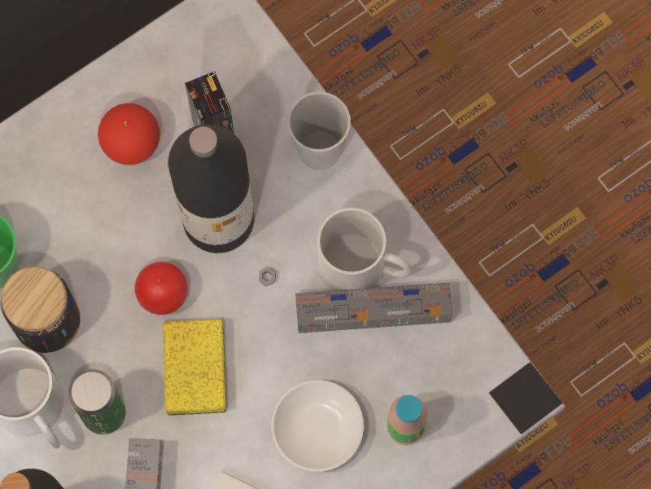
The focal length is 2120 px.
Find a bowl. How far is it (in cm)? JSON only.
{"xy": [317, 425], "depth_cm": 252.4}
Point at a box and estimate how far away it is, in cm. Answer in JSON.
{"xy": [373, 307], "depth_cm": 252.7}
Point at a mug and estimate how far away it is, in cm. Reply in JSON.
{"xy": [28, 394], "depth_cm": 253.5}
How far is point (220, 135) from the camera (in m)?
2.342
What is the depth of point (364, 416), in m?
2.531
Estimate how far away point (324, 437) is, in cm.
252.0
